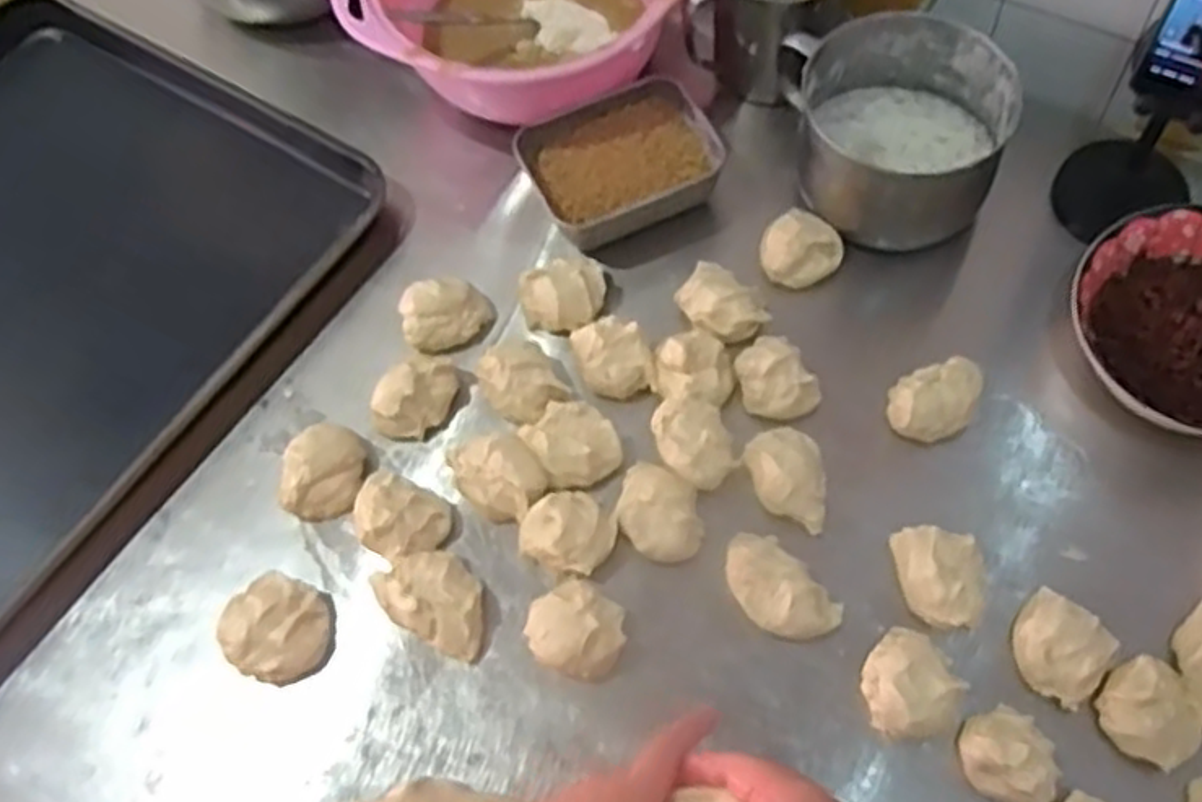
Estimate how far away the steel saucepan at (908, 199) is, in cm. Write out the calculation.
Opposite edges: (902, 11), (902, 252)
True size ~ 17.2 cm
Size in the image = 252 - 11 = 241 px
Focal length ~ 970 px
Distance = focal length * true size / size in the image = 970 * 17.2 / 241 = 69.2 cm
